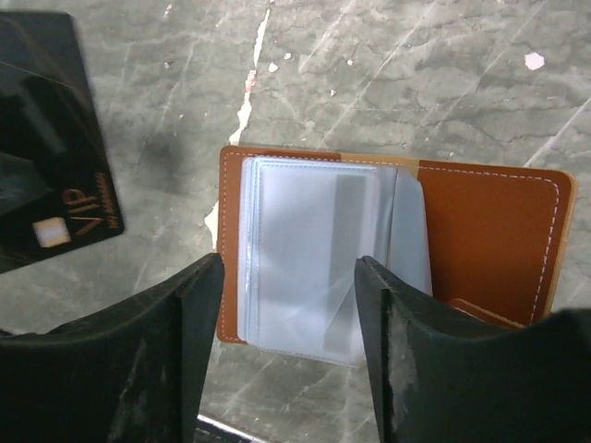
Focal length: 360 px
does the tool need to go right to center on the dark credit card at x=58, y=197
Nope
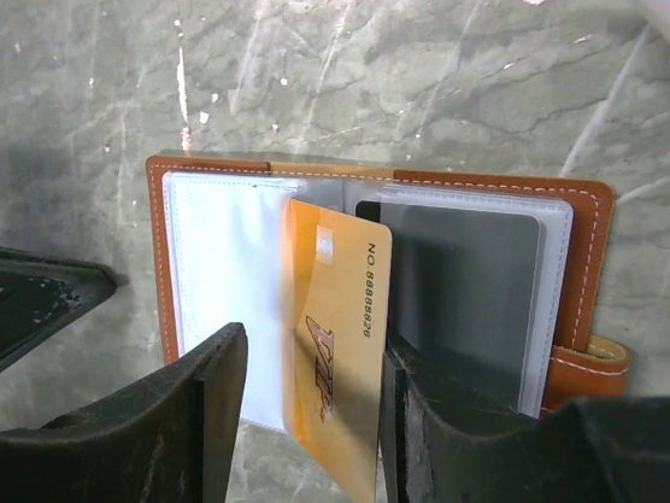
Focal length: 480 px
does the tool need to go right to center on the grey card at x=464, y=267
Yep
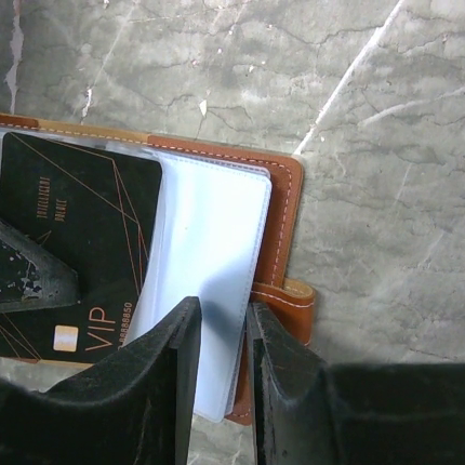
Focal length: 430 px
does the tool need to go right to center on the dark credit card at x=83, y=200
Nope
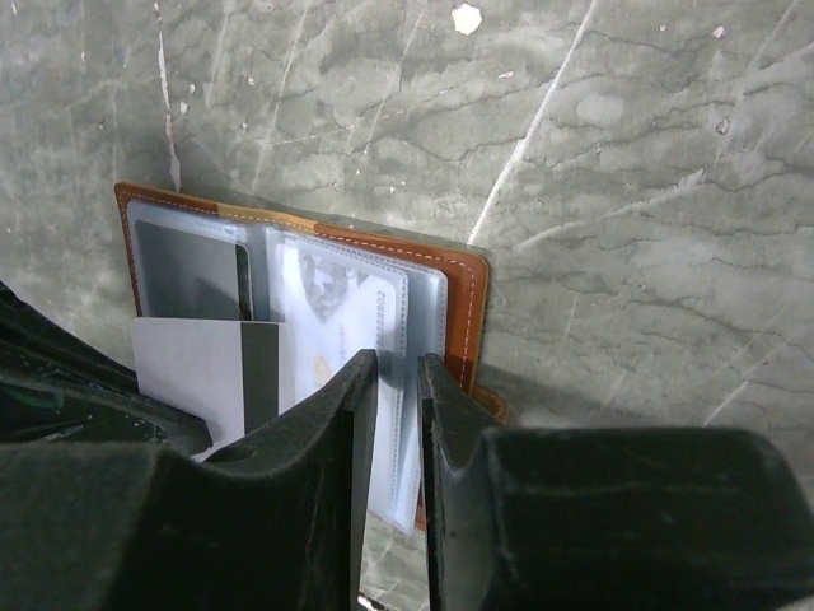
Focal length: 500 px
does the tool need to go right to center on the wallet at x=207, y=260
Nope
